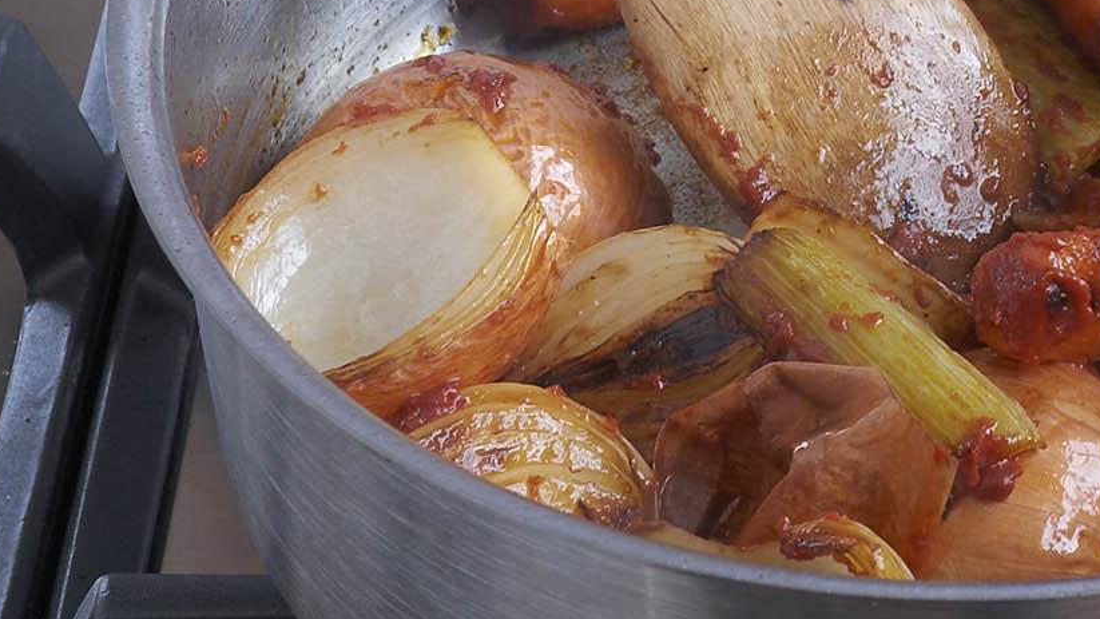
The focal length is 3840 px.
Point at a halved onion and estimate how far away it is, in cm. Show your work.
Position in the image: (527, 134)
Edges: (372, 74), (670, 201)
Size in pixels = √((670 - 372)² + (201 - 74)²) = 324 px
Physical size ≈ 5.1 cm
Distance from the camera = focal length · physical size / size in pixels = 3840 · 5.1 / 324 = 60.4 cm
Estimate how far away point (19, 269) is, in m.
0.606
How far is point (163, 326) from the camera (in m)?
0.590
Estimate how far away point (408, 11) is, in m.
0.655
